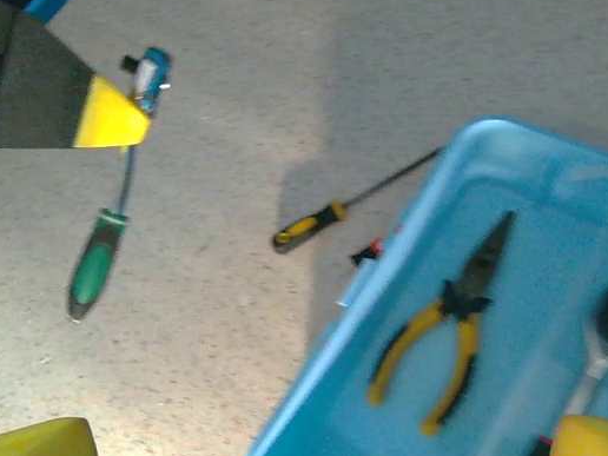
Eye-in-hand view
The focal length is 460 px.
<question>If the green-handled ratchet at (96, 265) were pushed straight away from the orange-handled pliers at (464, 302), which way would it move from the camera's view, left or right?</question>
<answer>left</answer>
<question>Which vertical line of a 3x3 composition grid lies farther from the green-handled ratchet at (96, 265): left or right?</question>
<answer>right</answer>
